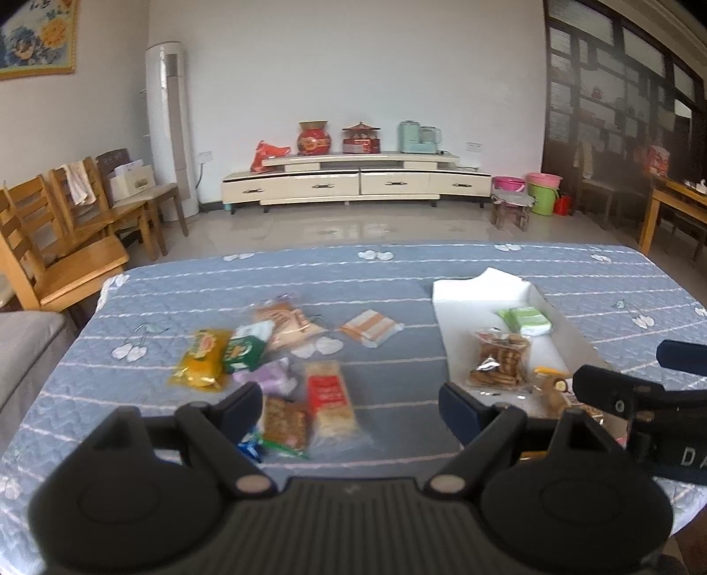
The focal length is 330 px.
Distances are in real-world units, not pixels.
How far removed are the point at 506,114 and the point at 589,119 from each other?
1.25m

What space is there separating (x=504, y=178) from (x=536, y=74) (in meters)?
1.21

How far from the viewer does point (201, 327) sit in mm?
470

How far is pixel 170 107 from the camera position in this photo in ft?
6.93

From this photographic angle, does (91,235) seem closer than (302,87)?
Yes

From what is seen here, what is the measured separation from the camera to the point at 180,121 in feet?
7.46

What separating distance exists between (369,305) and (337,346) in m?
0.10

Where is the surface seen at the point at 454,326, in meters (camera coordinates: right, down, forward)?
(0.144, 0.023, 0.457)

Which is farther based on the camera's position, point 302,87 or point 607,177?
point 607,177

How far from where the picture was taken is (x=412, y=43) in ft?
7.04

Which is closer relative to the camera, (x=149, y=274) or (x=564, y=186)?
(x=149, y=274)

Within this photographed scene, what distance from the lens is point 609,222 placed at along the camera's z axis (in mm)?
2659

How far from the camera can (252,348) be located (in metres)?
0.36

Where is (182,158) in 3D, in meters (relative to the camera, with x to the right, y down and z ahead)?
(-1.515, -1.349, 2.441)

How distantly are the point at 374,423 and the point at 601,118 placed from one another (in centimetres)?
431.8

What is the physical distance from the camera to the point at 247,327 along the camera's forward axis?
38.8cm

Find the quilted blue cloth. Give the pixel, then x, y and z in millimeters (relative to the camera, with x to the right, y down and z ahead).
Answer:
[398, 274], at (82, -63, 594)

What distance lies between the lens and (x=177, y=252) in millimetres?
2094
